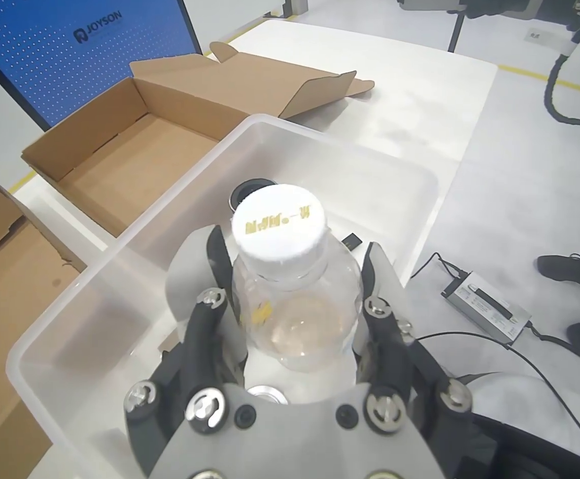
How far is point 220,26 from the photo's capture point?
2287 millimetres

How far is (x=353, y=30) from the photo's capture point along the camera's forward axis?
2312 mm

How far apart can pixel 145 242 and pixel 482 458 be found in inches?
32.89

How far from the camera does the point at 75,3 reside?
144.2 centimetres

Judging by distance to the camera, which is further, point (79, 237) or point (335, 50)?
point (335, 50)

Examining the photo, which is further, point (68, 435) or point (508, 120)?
point (508, 120)

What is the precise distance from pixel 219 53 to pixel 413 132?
18.00 inches

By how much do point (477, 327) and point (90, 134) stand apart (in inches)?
48.46

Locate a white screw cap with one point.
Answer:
(280, 225)

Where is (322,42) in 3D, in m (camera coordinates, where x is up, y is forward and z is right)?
(0.457, 0.552, 0.076)

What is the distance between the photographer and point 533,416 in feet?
1.488

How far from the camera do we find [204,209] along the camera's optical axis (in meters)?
0.245

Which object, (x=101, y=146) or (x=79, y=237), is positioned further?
(x=101, y=146)

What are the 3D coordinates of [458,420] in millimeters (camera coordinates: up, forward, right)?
(-50, 61, 47)

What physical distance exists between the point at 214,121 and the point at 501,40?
307.8 cm

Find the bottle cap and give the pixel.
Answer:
(248, 193)

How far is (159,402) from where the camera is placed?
6.8 centimetres

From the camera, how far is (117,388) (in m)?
0.222

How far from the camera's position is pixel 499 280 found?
912 millimetres
